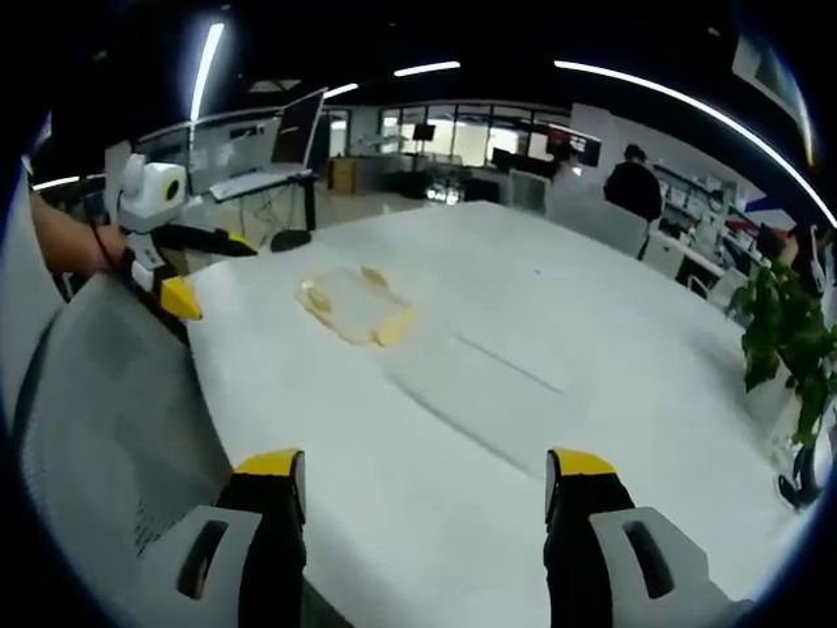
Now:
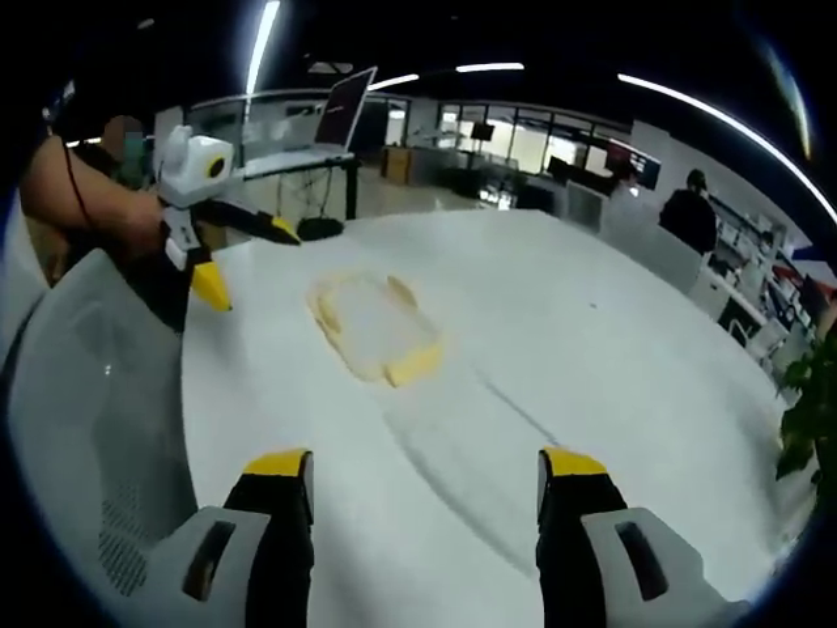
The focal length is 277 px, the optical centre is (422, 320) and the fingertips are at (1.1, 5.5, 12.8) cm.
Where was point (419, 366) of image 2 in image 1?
[400, 330]
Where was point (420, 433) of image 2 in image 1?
[412, 377]
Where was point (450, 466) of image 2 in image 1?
[443, 398]
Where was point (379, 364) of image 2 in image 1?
[367, 332]
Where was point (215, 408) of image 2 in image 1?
[233, 391]
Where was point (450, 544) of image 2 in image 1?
[459, 458]
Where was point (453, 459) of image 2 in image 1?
[444, 393]
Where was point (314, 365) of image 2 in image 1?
[313, 340]
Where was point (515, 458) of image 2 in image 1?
[499, 391]
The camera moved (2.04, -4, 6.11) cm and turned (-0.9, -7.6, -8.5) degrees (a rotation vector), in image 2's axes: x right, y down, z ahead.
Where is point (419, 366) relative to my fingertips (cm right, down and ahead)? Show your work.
Match in image 1: (400, 330)
Lens distortion: small
Corrected for the turn = (400, 330) rotated by (0.9, 7.6, 8.5) degrees = (436, 325)
Parallax in y = 325 - 366 = -41 px
Pixels from centre = 325 - 320 = 5 px
Depth = (focal length * move down - pixels from centre * move ahead) / parallax = (277 * (-4) - 5 * 6.11) / (-41) = (-1108 - 30.55) / (-41) = -1138.55 / (-41) = 27.8 cm
Right of the camera = (x - centre x) * depth / focal length = (419 - 422) * 27.8 / 277 = -0.3 cm
Down from the camera = (y - centre y) * depth / focal length = (366 - 320) * 27.8 / 277 = 4.6 cm
From the fingertips = (right, down, depth) - fingertips = (-0.3, 4.6, 27.8) - (1.1, 5.5, 12.8) = (-1.4, -0.9, 15.0) cm
Between the fingers? no
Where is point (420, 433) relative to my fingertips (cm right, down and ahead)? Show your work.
Match in image 1: (412, 377)
Lens distortion: too large to triangulate
Estimated depth: about 21.6 cm
Right of the camera: about -0.2 cm
Down from the camera: about 9.4 cm
From the fingertips = (right, down, depth) - fingertips = (-0.2, 9.4, 21.6) - (1.1, 5.5, 12.8) = (-1.3, 3.9, 8.8) cm
Between the fingers? no
